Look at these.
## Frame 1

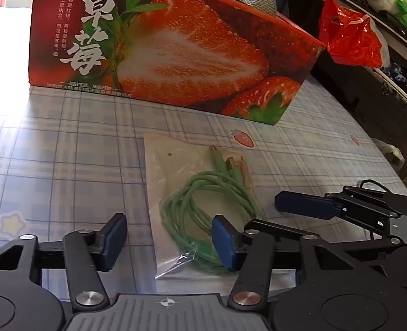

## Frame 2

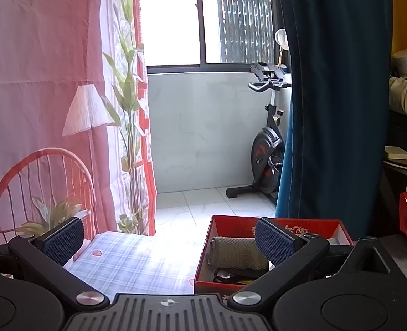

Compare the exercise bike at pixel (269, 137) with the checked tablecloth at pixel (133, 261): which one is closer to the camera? the checked tablecloth
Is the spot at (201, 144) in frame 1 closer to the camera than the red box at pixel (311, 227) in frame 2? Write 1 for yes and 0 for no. 1
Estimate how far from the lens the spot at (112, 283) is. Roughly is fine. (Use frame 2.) around 539 millimeters
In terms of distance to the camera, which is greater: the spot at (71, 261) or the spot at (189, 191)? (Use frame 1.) the spot at (189, 191)
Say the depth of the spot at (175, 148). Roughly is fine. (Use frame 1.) around 226 millimeters
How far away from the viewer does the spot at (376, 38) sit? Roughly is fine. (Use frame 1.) around 432 millimeters
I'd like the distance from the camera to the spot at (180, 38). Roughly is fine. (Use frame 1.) around 226 millimeters
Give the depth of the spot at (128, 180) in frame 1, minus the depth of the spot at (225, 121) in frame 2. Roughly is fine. -2052 millimeters
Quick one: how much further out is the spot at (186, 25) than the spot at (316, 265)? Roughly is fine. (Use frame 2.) around 1969 millimeters
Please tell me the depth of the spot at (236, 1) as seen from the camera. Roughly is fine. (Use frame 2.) around 2117 millimeters
